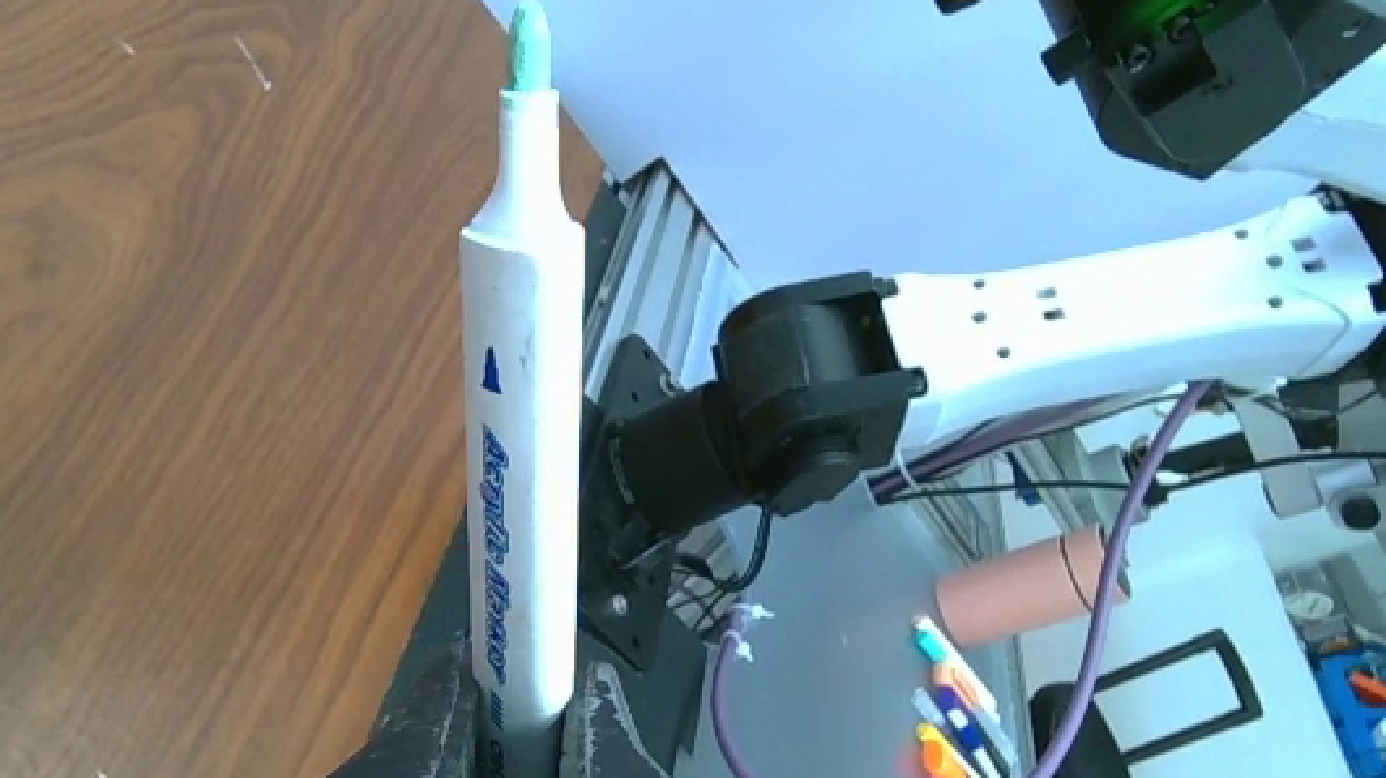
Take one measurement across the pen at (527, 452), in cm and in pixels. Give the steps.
Real span ≈ 1.2 cm
Endpoints: (468, 452), (578, 452)
Span in pixels = 578 - 468 = 110 px
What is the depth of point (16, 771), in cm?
25.1
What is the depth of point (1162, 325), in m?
0.411
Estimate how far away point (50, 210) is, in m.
0.316
